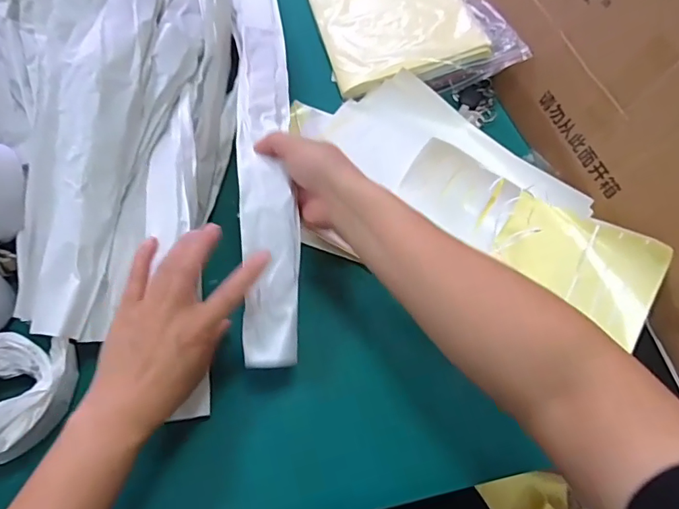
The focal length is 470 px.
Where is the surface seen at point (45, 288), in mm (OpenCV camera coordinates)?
(-239, 28, 374)

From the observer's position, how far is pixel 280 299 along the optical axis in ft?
1.258

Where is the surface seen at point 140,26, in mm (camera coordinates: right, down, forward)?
(-193, -221, 448)

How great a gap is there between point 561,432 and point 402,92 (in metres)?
0.423

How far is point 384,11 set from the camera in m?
0.628

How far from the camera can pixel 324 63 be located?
613mm

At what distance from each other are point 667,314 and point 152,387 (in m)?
0.476

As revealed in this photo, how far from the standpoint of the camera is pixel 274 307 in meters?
0.382

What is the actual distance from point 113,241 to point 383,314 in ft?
0.853

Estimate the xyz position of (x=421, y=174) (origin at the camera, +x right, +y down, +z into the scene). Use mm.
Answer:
(88, -87, 506)

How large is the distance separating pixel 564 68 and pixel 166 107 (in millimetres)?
431

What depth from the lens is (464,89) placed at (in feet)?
1.983

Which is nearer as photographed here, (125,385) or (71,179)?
(125,385)

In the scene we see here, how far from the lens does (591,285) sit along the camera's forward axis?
1.532 ft

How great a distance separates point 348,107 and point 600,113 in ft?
0.918

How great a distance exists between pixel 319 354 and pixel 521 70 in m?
0.423

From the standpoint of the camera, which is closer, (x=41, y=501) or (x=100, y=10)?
(x=41, y=501)

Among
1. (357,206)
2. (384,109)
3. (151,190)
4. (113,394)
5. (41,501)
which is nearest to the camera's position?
(41,501)

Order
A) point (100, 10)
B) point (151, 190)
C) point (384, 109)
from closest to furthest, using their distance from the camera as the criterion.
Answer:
point (151, 190), point (100, 10), point (384, 109)

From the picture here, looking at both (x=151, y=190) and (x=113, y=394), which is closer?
(x=113, y=394)

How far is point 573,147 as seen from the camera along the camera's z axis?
529mm

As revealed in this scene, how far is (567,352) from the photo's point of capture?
28.3 cm

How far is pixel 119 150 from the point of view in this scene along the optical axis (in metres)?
0.409
